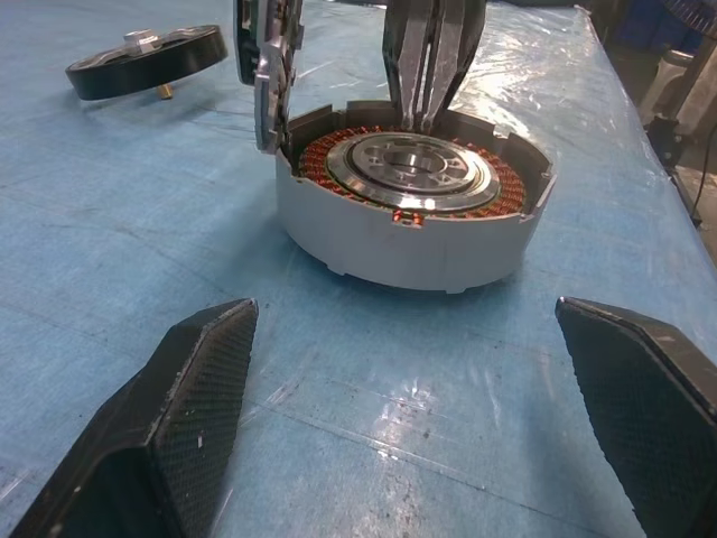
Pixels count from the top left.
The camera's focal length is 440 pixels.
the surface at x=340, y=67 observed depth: 32.4 centimeters
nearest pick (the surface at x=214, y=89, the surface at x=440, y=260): The surface at x=440, y=260
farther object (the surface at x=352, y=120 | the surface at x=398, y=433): The surface at x=352, y=120
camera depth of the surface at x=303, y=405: 10.3 centimeters
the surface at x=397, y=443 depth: 9.8 centimeters
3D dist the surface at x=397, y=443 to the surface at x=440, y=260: 4.8 centimeters
